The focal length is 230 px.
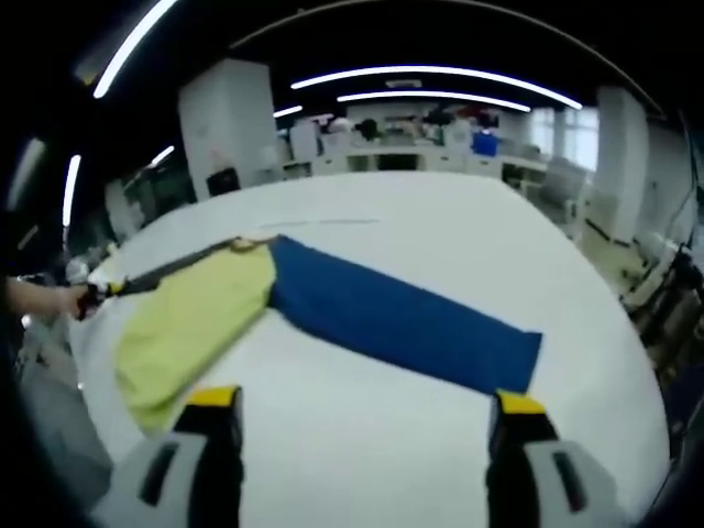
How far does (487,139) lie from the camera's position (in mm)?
1806

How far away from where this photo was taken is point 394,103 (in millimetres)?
4576

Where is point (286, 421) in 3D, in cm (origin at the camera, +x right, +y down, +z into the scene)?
(-6.1, 11.2, 15.6)

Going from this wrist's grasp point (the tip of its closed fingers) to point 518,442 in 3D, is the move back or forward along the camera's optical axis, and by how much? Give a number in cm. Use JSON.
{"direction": "back", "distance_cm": 7.4}

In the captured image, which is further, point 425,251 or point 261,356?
point 425,251

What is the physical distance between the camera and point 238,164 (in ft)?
7.339

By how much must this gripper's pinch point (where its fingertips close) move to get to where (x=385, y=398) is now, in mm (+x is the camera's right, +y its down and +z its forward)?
(8, 37, 41)

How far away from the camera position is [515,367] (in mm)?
165

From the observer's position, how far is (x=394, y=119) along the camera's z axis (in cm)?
478.3

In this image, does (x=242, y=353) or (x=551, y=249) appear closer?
(x=242, y=353)

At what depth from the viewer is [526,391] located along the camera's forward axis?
14.4cm

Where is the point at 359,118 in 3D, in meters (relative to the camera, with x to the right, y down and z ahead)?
(-0.065, -4.262, 4.839)

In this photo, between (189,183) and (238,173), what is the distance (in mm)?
2200

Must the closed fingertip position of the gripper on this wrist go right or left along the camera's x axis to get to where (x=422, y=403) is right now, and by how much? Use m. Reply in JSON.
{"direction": "right", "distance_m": 0.037}

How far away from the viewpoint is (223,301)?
0.283 m

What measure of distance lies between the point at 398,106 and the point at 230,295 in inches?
252.15

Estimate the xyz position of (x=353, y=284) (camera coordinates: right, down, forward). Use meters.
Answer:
(-0.010, 0.001, 0.291)

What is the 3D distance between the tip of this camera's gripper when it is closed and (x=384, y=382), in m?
0.062

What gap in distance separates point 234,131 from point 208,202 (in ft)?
5.782

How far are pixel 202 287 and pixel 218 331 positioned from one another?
0.141m

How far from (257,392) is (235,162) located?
9.575ft

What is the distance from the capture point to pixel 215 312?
264 mm

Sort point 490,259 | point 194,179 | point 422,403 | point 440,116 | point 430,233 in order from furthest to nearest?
point 440,116
point 194,179
point 430,233
point 490,259
point 422,403

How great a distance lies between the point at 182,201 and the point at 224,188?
260.6cm

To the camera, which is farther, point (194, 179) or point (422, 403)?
point (194, 179)

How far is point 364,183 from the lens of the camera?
780 mm

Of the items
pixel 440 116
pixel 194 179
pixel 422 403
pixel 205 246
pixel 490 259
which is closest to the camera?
pixel 422 403
